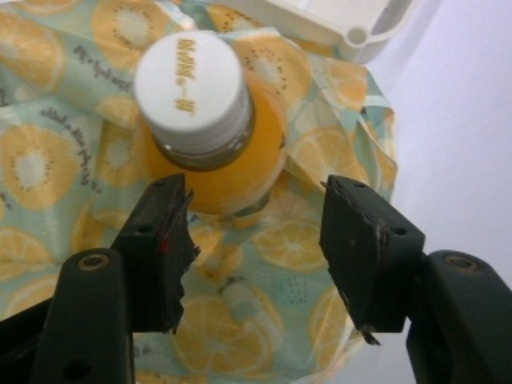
further back: the fruit-print cloth or the small bottle: the fruit-print cloth
the small bottle grip opening: 1.4 inches
the cap physical width: 1.1 inches
depth to the cap: 3.5 inches
